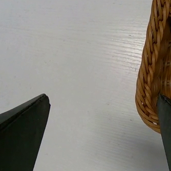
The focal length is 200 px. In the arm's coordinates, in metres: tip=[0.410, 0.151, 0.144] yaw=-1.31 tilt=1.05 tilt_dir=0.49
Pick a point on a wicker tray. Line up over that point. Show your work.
Wicker tray: at (152, 53)
Going straight down, the gripper lands at: (141, 100)
Error right in the image ≈ 0.024 m
Error up in the image ≈ 0.048 m
Image right, in the arm's axes = (cos(yaw), sin(yaw)) = (cos(-1.31), sin(-1.31)) = (0.258, -0.966)
Image up, in the arm's axes = (-sin(yaw), cos(yaw)) = (0.966, 0.258)
Move = error right × image right + error up × image up = 0.024 × (0.258, -0.966) + 0.048 × (0.966, 0.258) = (0.053, -0.011) m
Goal = tip + move = (0.410, 0.151) + (0.053, -0.011) = (0.463, 0.140) m
Distance to move = √(0.053² + (-0.011)²) = 0.054 m
Lined up before the move (within 0.02 m)? 0.054 ≥ 0.02, so no
